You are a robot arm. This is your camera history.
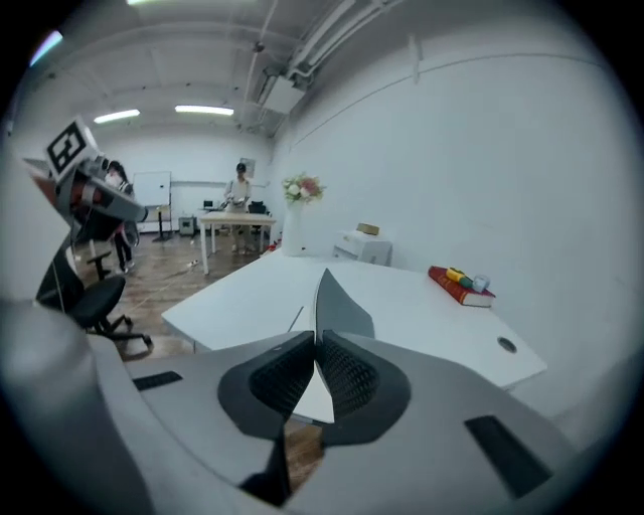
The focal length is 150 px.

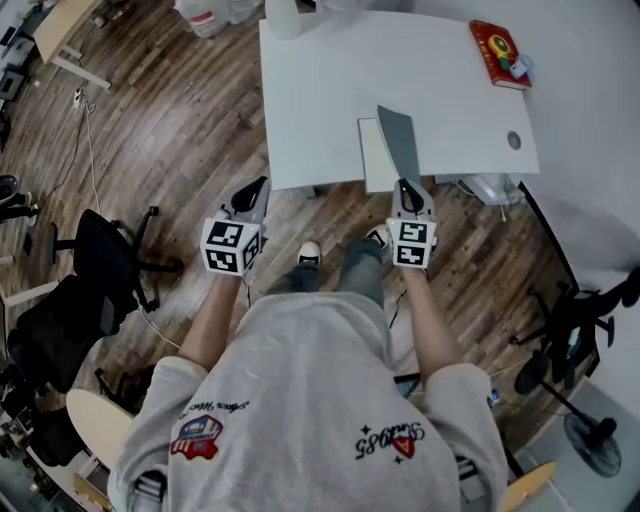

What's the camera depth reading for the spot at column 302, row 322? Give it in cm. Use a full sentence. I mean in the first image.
The spot at column 302, row 322 is at a depth of 29.1 centimeters.
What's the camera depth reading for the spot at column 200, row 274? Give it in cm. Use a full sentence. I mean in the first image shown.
The spot at column 200, row 274 has a depth from the camera of 182.5 centimeters.
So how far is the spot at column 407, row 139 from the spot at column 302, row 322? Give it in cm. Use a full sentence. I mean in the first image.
The vector from the spot at column 407, row 139 to the spot at column 302, row 322 has a length of 125.4 centimeters.
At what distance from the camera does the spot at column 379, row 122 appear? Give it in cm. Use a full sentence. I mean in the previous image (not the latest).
In camera coordinates, the spot at column 379, row 122 has a depth of 98.4 centimeters.
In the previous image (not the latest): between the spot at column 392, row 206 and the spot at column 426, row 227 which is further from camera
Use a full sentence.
Of the spot at column 392, row 206 and the spot at column 426, row 227, the one sitting further away is the spot at column 392, row 206.
